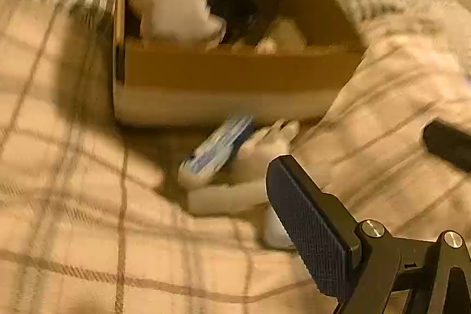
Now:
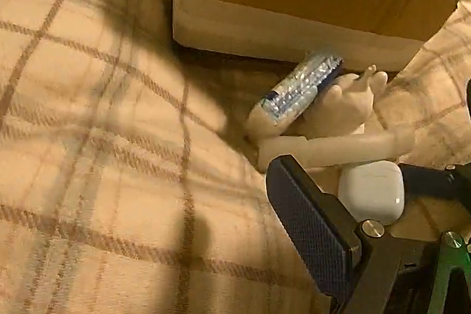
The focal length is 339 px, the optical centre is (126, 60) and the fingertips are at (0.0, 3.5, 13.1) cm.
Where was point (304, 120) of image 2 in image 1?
[228, 169]
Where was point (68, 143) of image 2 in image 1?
[35, 206]
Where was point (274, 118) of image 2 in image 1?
[194, 175]
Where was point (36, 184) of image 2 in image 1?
[14, 234]
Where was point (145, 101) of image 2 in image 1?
[91, 172]
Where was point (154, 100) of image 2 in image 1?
[98, 171]
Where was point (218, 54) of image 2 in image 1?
[152, 127]
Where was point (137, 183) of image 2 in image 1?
[85, 231]
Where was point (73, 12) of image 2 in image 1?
[33, 107]
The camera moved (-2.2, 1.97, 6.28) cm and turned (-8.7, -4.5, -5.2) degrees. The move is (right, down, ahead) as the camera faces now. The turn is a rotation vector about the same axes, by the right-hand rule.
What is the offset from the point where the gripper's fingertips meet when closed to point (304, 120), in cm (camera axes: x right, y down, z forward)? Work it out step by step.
Same point in image 1: (228, 169)
Lens distortion: too large to triangulate
Estimated depth ≈ 19.4 cm
Right of the camera ≈ 11.5 cm
Down from the camera ≈ 3.9 cm
From the fingertips = (right, down, depth) - fingertips = (11.5, 3.9, 19.4) - (0.0, 3.5, 13.1) = (11.5, 0.4, 6.3) cm
Would closing now pinch that exact spot? no
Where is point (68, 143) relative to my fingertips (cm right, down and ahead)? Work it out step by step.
Same point in image 1: (35, 206)
Lens distortion: too large to triangulate
Estimated depth ≈ 13.9 cm
Right of the camera = (x - centre x) · depth / focal length = (68 - 126) · 13.9 / 339 = -2.4 cm
Down from the camera = (y - centre y) · depth / focal length = (143 - 60) · 13.9 / 339 = 3.4 cm
From the fingertips = (right, down, depth) - fingertips = (-2.4, 3.4, 13.9) - (0.0, 3.5, 13.1) = (-2.4, -0.1, 0.8) cm
Would closing now pinch that exact spot? maybe
